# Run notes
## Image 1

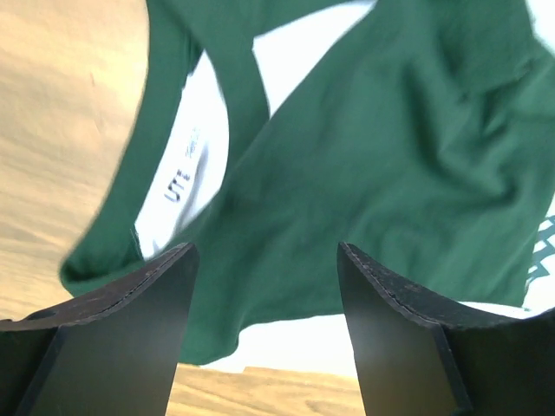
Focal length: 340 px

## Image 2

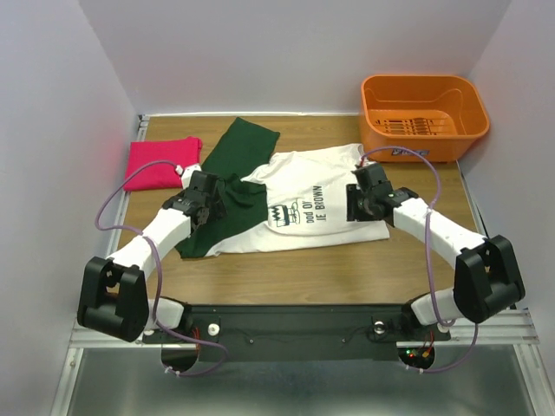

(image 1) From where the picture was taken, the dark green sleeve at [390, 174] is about 8.2 inches away.
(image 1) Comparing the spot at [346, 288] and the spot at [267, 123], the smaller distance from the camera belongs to the spot at [346, 288].
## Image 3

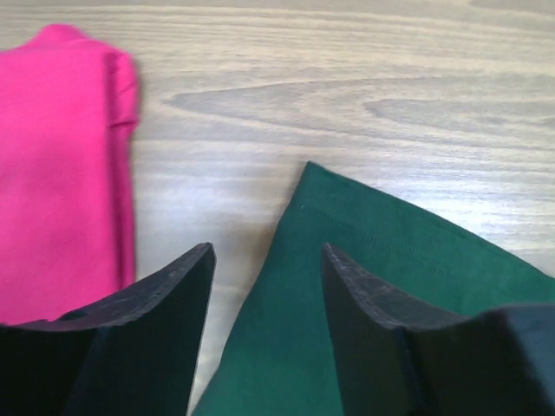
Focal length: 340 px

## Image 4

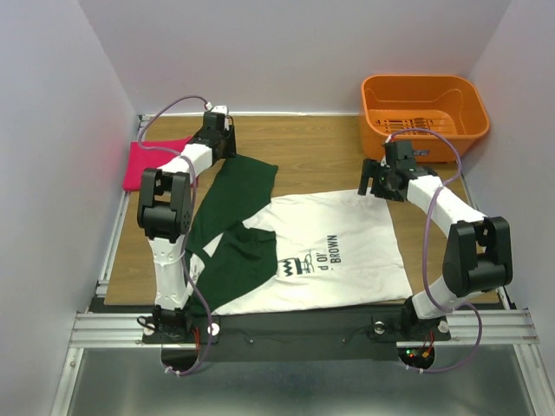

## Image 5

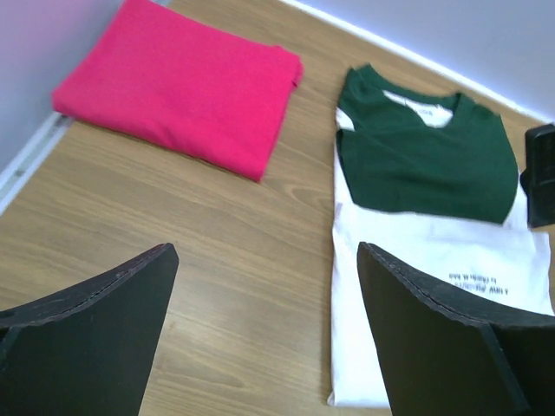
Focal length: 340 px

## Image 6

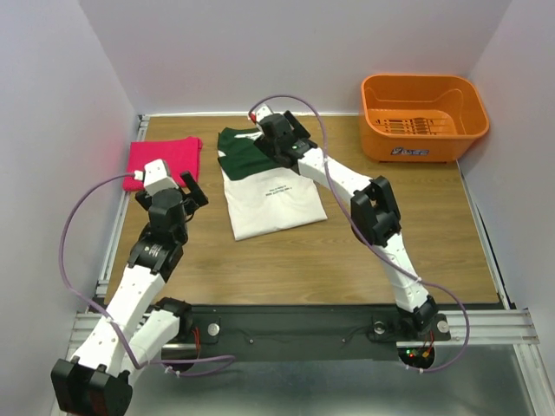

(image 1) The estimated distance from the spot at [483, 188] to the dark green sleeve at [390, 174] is 2.3 inches.
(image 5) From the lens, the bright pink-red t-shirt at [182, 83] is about 15.7 inches away.
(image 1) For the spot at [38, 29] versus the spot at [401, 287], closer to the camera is the spot at [401, 287].
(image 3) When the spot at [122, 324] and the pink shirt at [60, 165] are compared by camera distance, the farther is the pink shirt at [60, 165].
